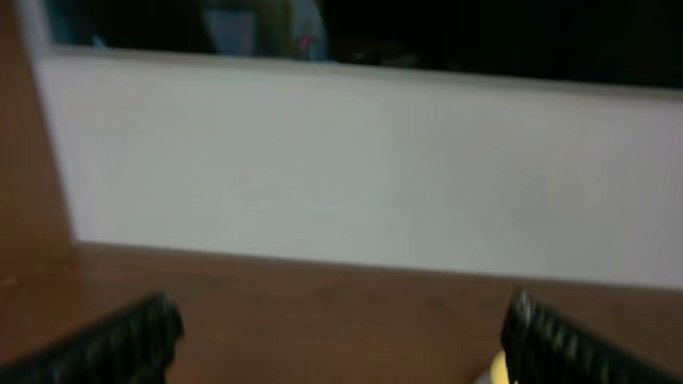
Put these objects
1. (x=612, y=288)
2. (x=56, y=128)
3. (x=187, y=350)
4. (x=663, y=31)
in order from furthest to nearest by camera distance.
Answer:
(x=612, y=288) > (x=56, y=128) > (x=663, y=31) > (x=187, y=350)

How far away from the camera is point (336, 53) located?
0.57 meters

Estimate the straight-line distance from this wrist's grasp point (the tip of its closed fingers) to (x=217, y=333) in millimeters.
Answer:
467

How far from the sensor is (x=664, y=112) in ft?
1.90

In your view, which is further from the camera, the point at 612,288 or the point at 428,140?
the point at 612,288

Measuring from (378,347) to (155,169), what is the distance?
510 millimetres

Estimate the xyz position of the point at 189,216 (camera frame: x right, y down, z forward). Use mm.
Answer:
(-308, 47, 685)

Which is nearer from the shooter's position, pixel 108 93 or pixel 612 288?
pixel 108 93

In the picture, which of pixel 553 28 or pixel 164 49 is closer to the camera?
pixel 553 28

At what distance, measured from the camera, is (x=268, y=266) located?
0.65 meters

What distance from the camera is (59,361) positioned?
60 millimetres

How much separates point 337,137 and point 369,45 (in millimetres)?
161

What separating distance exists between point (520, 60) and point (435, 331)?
0.46m

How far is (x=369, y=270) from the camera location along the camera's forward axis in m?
0.66

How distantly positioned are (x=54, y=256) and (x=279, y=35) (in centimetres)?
56.7

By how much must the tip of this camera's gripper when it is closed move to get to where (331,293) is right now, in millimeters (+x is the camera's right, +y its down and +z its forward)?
(-22, 139, 495)

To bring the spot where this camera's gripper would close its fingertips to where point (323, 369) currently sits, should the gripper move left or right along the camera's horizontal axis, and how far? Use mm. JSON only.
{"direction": "left", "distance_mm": 26}

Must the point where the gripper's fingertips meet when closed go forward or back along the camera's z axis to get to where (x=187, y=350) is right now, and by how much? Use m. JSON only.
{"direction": "forward", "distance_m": 0.365}

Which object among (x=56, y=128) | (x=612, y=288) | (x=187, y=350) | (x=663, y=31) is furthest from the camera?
(x=612, y=288)

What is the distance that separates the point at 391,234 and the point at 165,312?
24.11 inches

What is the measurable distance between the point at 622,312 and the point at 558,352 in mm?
718

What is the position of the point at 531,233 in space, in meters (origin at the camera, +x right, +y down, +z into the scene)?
(0.366, 0.080, 0.673)

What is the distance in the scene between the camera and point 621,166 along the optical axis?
61.7 centimetres

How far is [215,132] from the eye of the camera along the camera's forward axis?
62.1 cm

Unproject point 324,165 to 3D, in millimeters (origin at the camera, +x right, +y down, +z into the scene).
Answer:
(-36, -48, 637)

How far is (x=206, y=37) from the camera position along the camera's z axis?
581 mm

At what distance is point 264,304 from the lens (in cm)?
55.5
